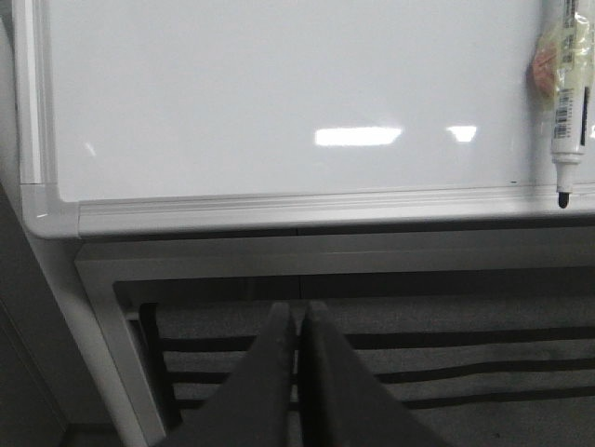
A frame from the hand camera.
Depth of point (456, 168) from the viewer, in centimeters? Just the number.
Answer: 25.2
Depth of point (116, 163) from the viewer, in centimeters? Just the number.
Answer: 25.6
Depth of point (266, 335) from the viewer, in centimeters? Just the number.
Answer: 9.3
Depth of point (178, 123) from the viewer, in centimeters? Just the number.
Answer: 25.3
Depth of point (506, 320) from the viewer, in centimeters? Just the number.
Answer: 34.3
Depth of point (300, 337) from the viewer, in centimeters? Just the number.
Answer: 10.0
